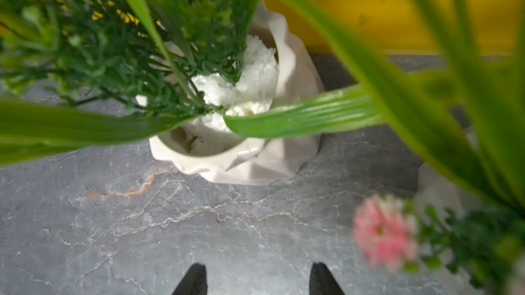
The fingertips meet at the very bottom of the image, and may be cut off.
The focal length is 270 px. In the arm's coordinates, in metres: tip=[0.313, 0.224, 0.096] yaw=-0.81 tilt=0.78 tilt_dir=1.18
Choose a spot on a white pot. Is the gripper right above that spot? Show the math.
White pot: pixel (257, 162)
Going straight down, the gripper lands at: (306, 242)
Offset right in the image ≈ -0.008 m
Offset up in the image ≈ 0.041 m
Image right, in the arm's axes = (cos(yaw), sin(yaw)) = (cos(-0.81), sin(-0.81)) = (0.689, -0.724)
Image up, in the arm's axes = (-sin(yaw), cos(yaw)) = (0.724, 0.689)
Move = offset right × image right + offset up × image up = -0.008 × (0.689, -0.724) + 0.041 × (0.724, 0.689) = (0.024, 0.034) m
Target = tip + move = (0.313, 0.224) + (0.024, 0.034) = (0.337, 0.258) m
Length of the move = √(0.024² + 0.034²) = 0.042 m
Lined up (within 0.02 m)? 0.042 ≥ 0.02, so no
